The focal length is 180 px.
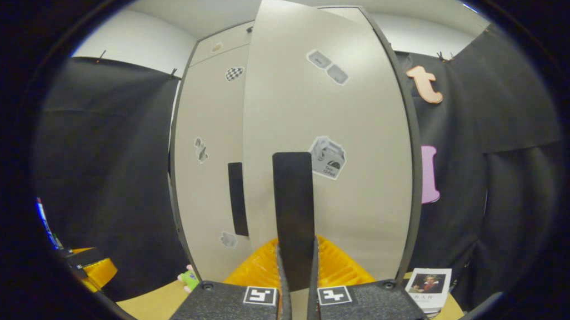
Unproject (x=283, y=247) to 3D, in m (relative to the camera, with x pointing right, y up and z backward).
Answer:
(-0.002, -0.072, -0.116)

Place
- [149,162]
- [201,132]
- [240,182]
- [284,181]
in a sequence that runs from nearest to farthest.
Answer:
1. [284,181]
2. [240,182]
3. [201,132]
4. [149,162]

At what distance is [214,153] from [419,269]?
88.4 centimetres

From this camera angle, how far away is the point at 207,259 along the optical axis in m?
0.354

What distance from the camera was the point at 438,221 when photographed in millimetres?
600

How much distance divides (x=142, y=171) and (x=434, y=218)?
1620 millimetres

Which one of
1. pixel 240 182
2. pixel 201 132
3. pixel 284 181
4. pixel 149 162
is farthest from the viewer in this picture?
pixel 149 162

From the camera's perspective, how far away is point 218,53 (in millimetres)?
387

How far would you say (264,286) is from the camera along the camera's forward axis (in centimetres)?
6.6

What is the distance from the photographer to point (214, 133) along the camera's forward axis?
1.150ft

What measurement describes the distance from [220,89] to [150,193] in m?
0.907

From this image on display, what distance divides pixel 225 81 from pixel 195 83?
0.106 meters

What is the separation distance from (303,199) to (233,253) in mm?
315

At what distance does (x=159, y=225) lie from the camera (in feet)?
2.737

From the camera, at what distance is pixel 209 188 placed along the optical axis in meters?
0.347

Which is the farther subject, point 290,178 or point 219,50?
point 219,50

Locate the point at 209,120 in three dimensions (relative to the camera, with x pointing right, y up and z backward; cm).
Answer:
(-16.6, 9.9, -35.8)

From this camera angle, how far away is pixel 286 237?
0.118 meters

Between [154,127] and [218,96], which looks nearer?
[218,96]

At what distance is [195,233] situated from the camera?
0.363 meters

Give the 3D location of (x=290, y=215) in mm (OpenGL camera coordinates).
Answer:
(3, -45, -121)

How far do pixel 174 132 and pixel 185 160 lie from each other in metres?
0.097

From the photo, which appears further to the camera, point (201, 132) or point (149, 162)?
point (149, 162)
